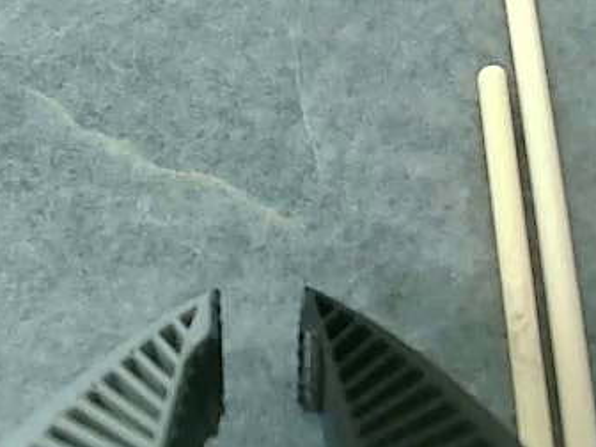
From the viewpoint of this photo, pixel column 556, row 290 is 14.8cm away.
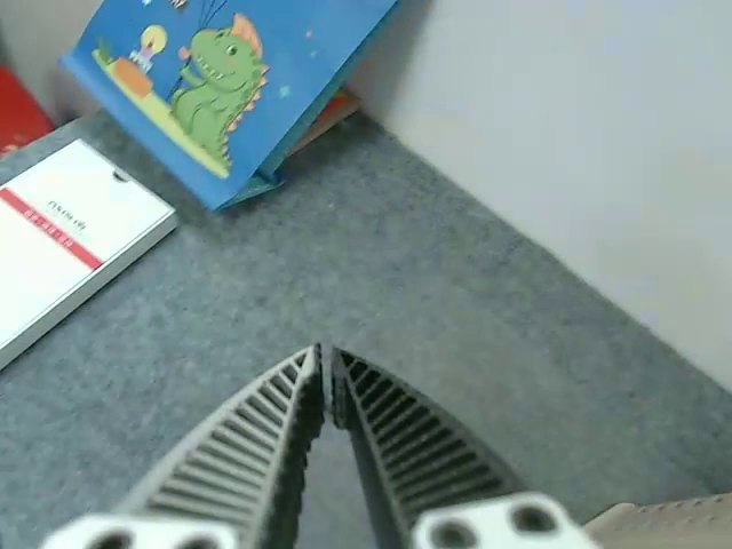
From the viewpoint of this photo, pixel column 413, row 374 is 40.5cm away.
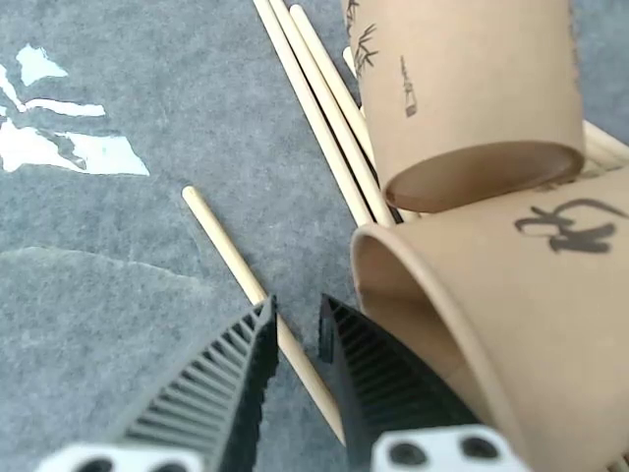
From the viewpoint of this photo, pixel column 605, row 22 is 17.4cm away.
